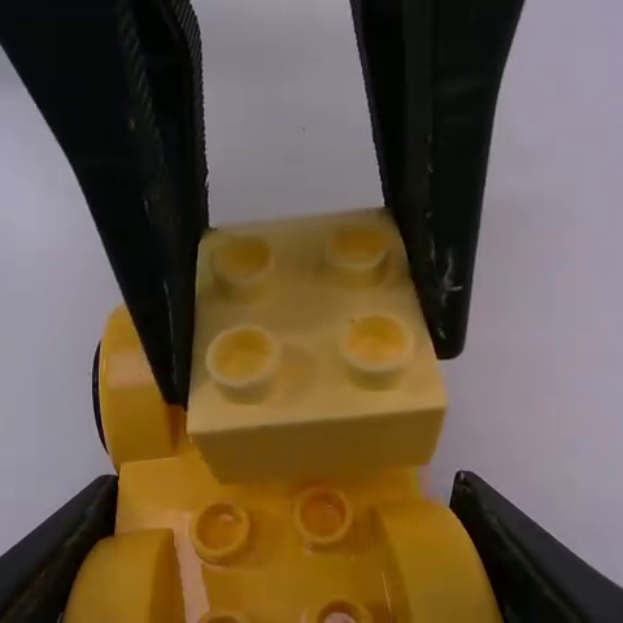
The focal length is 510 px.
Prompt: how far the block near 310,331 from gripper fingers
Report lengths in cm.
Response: Around 4.0 cm

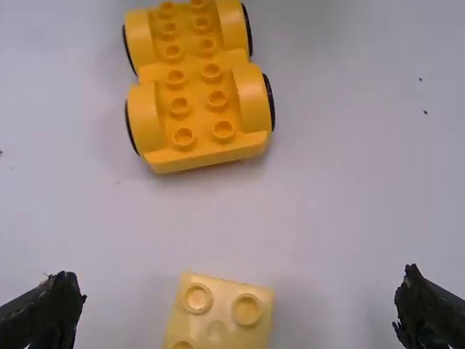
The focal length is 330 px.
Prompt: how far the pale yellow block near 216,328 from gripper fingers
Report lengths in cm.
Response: Around 1.7 cm

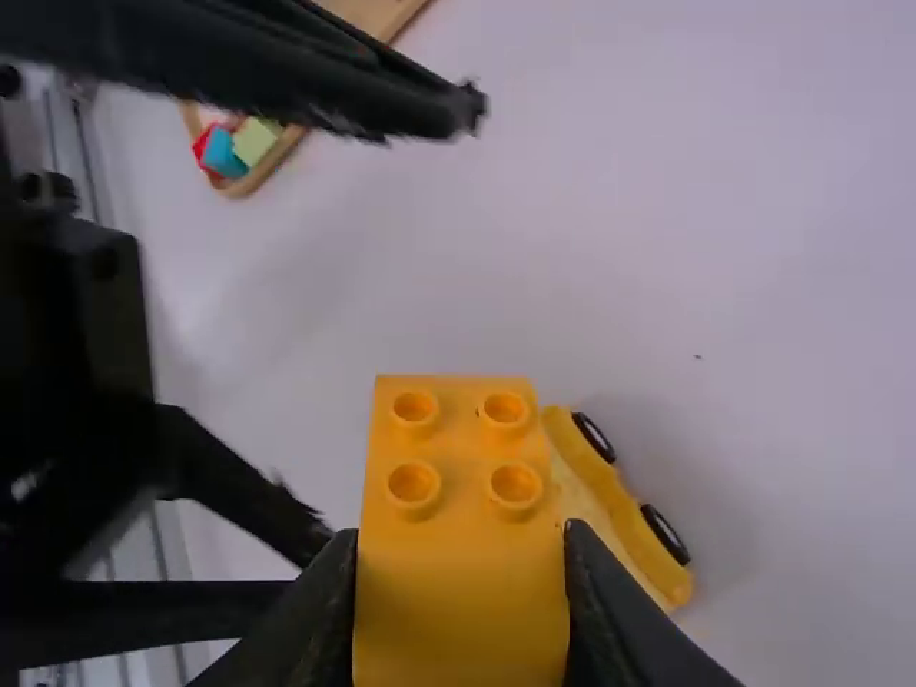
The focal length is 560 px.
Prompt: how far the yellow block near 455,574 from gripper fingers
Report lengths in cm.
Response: Around 1.3 cm

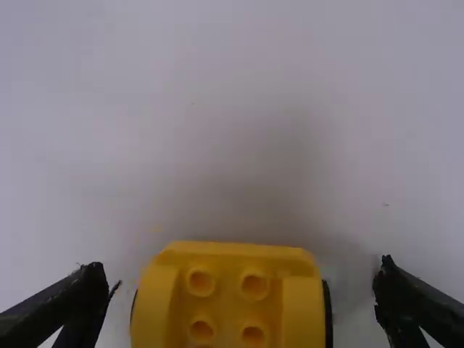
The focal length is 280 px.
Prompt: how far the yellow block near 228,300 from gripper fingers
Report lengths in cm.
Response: Around 1.0 cm

